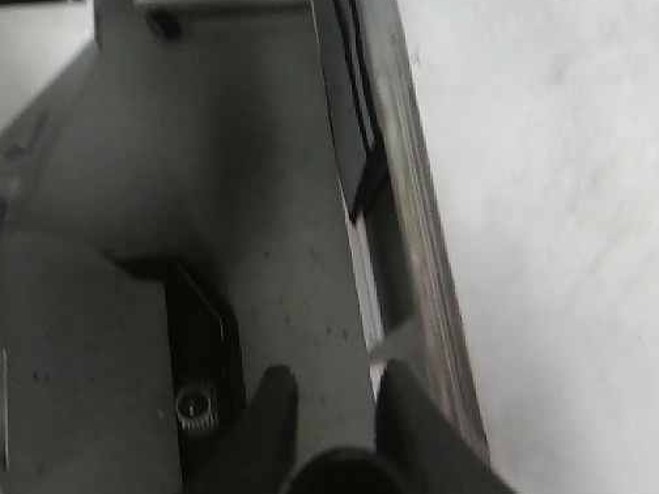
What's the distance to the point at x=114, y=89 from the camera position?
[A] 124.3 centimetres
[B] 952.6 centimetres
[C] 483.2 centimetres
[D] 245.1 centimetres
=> A
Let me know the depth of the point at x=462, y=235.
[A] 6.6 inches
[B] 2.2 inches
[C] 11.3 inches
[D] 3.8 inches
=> C
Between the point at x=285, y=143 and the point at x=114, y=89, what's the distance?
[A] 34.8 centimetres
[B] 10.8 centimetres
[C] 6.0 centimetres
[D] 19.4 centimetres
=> A
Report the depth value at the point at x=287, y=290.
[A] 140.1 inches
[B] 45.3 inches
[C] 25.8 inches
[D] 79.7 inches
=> B
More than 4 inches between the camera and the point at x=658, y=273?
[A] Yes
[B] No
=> A
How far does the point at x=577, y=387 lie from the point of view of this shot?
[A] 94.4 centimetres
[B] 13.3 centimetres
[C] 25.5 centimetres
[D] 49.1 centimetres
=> C
